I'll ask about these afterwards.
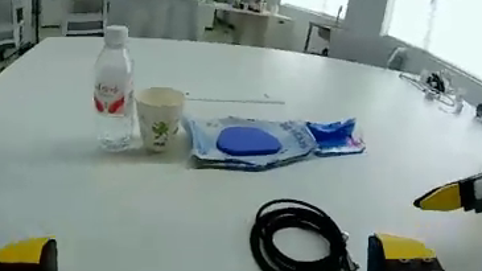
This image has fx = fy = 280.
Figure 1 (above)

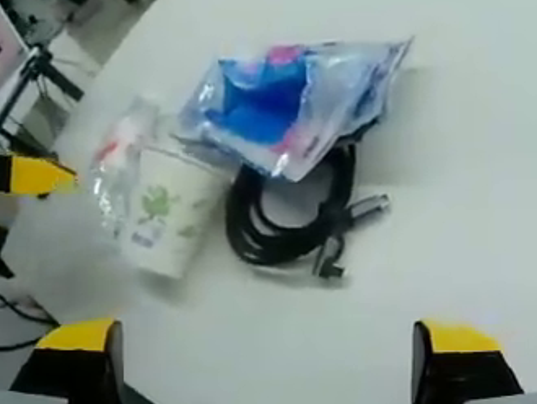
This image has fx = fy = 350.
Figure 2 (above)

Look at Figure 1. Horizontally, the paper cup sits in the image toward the left.
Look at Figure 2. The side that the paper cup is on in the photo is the left.
